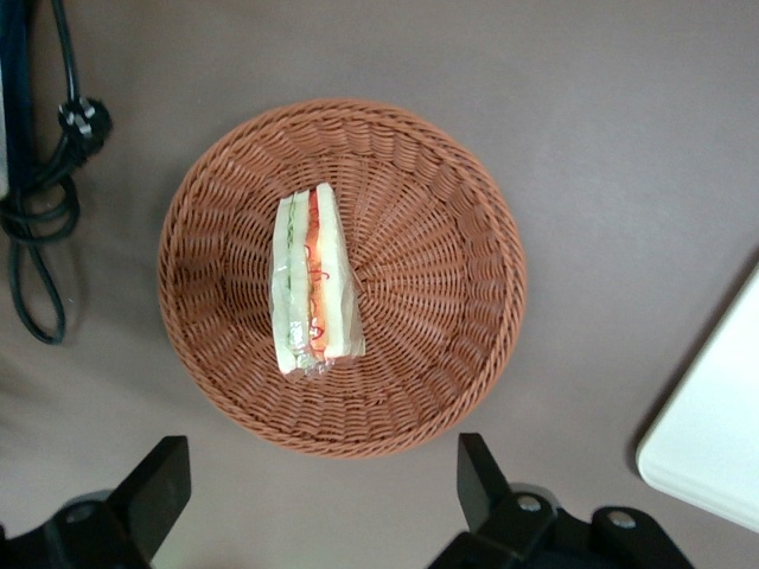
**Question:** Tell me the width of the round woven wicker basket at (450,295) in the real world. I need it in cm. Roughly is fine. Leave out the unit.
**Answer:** 29

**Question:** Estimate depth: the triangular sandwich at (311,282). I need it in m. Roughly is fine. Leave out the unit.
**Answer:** 0.32

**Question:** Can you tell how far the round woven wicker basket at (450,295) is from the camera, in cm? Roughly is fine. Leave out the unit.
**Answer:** 40

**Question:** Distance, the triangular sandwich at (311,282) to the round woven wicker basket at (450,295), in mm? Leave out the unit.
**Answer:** 137

